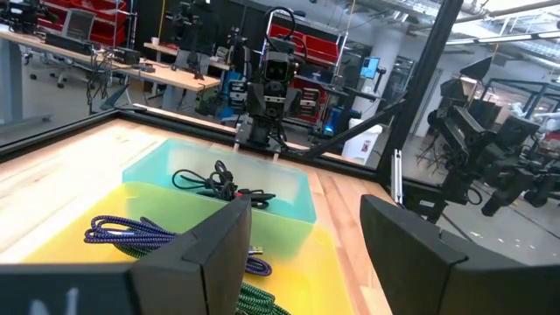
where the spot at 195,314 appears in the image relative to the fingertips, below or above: Below.
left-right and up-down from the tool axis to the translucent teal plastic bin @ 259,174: Left 5.5 cm, down 15.2 cm.
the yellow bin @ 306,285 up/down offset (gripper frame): Down 21.1 cm.
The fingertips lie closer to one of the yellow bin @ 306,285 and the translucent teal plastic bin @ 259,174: the yellow bin.
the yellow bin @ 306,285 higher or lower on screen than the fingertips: Lower.
